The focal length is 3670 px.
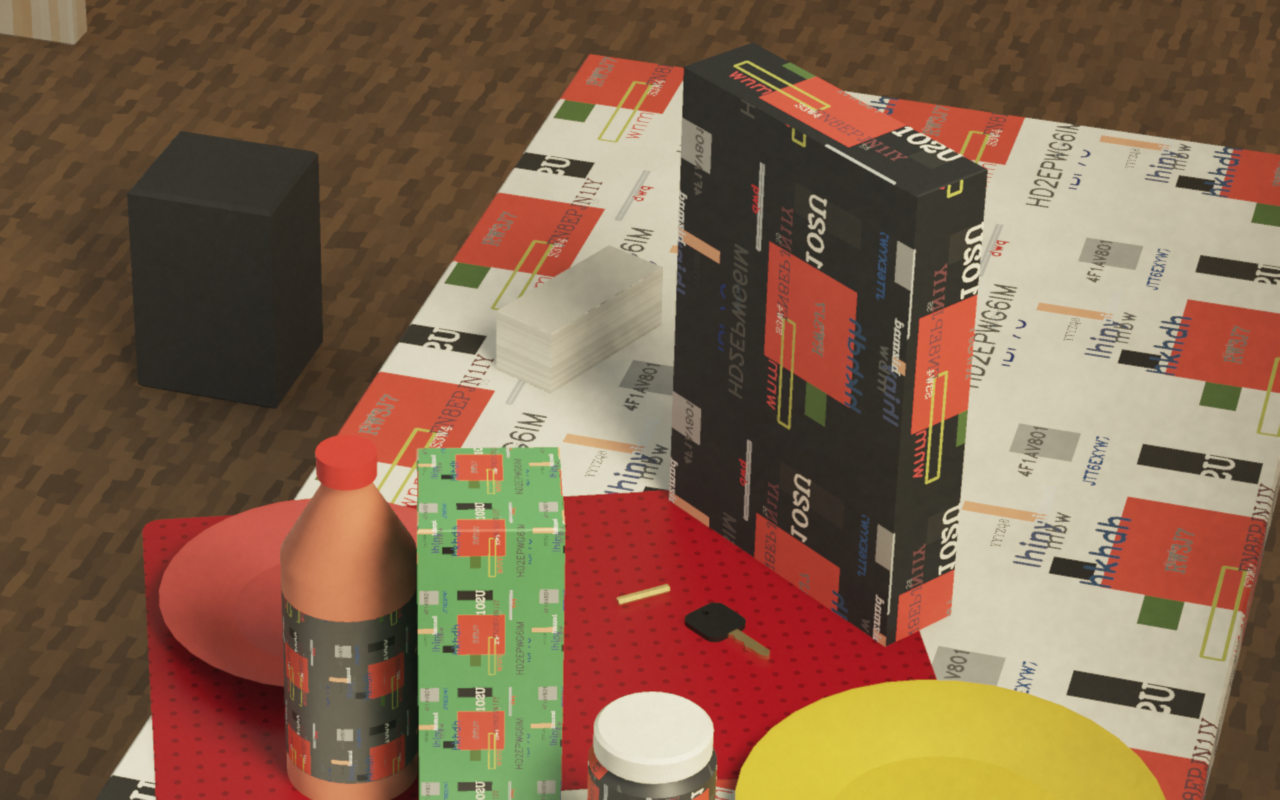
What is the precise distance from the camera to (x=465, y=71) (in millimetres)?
4009

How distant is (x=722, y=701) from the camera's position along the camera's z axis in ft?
6.388

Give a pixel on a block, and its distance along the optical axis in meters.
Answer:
(579, 318), 2.206 meters

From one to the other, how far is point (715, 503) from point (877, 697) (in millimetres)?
197

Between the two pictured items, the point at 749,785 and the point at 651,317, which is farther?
the point at 651,317

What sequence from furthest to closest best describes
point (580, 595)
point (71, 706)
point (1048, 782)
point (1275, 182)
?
point (71, 706)
point (1275, 182)
point (580, 595)
point (1048, 782)

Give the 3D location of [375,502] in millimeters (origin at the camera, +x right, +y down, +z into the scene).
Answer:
(-130, 50, 1798)

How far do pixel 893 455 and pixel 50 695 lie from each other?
4.164ft

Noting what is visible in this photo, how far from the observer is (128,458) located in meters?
3.328

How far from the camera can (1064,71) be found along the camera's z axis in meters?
4.044

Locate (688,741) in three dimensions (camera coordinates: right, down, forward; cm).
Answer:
(2.3, 16.2, 174.0)

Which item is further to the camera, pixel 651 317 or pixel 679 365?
pixel 651 317

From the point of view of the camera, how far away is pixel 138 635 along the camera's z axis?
309.3 cm

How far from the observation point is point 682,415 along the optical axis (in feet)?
6.798

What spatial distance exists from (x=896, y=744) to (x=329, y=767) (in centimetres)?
29.5

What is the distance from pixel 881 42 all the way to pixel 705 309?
211.5 centimetres

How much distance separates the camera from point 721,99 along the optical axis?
1948 millimetres

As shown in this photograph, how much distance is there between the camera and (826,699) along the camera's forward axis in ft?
6.294
